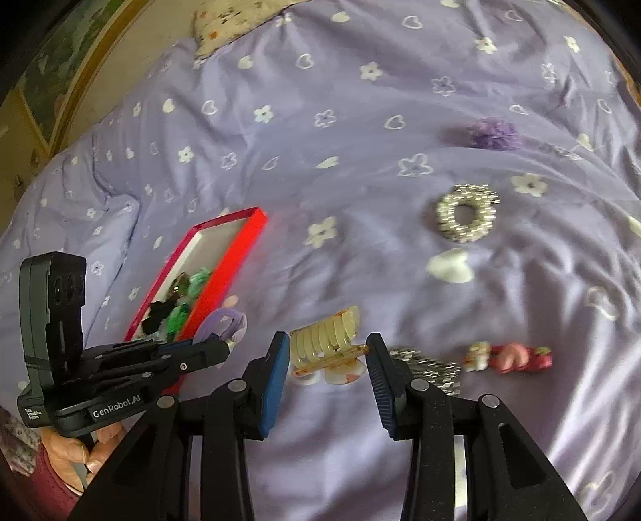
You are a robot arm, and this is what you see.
i need the depth for the spot at pixel (326, 253)
A: 12.7 cm B: 25.3 cm
-> B: 25.3 cm
The spot at pixel (306, 236) or the spot at pixel (306, 384): which one is farther away from the camera?
A: the spot at pixel (306, 384) B: the spot at pixel (306, 236)
-> B: the spot at pixel (306, 236)
State how much farther from the camera the spot at pixel (320, 311) is than the spot at pixel (510, 342).
A: 19.0 cm B: 4.2 cm C: 40.2 cm D: 9.0 cm
-> D: 9.0 cm
The spot at pixel (428, 167) is how far from the camera?
A: 26.3 cm B: 12.7 cm C: 54.2 cm
-> A: 26.3 cm
Give me the range from the camera to the spot at pixel (313, 241).
A: 13.9 cm B: 27.5 cm
-> B: 27.5 cm
